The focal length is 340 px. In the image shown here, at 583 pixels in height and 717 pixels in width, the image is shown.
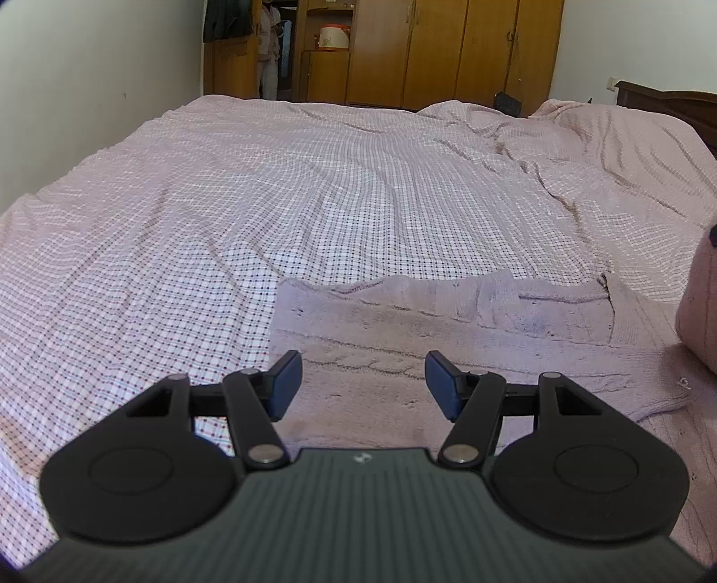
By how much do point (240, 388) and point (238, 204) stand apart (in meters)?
0.370

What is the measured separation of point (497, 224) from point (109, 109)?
8.341 feet

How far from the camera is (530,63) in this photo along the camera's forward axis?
7.287 feet

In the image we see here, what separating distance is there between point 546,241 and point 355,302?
1.115ft

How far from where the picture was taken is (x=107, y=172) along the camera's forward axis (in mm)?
480

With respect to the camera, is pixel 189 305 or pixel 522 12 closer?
pixel 189 305

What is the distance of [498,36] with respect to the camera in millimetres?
2097

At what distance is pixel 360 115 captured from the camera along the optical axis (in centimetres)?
107.0

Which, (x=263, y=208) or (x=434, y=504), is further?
(x=263, y=208)

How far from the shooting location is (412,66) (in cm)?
228.3

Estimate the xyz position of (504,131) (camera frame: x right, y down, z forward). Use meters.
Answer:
(0.488, -0.509, 1.023)

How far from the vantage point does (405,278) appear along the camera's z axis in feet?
0.997

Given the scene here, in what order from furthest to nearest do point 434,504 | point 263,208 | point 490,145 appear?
point 490,145, point 263,208, point 434,504

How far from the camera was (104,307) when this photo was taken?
0.229 m

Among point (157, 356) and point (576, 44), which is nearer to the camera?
point (157, 356)

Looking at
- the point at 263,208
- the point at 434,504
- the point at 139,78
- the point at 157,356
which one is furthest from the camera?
the point at 139,78

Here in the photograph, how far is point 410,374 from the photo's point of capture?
22.2 centimetres

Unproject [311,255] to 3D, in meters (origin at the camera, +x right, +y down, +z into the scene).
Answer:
(-0.056, -0.021, 0.340)

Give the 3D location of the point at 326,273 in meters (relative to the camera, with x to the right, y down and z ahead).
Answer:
(-0.039, -0.003, 0.324)

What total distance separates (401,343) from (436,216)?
263 mm

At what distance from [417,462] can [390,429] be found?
0.141 m

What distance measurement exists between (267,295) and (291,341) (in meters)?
0.070

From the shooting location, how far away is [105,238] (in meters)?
0.307
